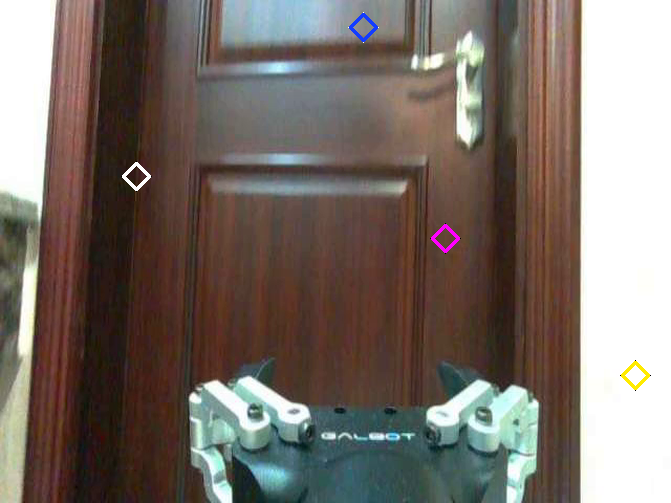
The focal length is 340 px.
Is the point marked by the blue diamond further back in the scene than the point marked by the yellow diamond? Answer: yes
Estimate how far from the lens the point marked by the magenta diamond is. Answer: 58.3 cm
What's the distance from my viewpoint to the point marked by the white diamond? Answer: 65.9 cm
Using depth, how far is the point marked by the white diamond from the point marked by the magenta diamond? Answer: 58.8 cm
